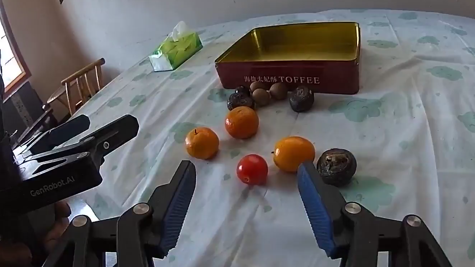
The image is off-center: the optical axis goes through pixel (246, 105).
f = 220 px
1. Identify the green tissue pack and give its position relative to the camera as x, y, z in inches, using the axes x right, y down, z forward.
(-6.9, -7.1, 22.6)
